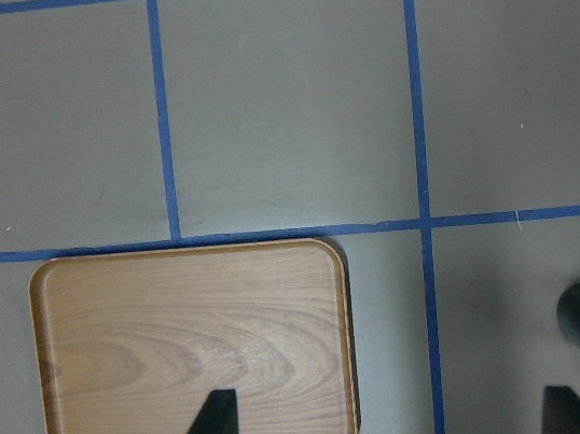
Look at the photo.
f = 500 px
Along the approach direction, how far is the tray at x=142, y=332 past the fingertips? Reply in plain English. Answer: Approx. 32.7 centimeters.
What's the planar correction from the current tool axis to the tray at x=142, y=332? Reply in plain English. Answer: Move 21.6 centimeters left and 8.9 centimeters down.
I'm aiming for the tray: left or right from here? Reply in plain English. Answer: From what I can see, left.
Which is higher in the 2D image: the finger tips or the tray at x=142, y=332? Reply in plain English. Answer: The tray at x=142, y=332 is higher in the 2D image.
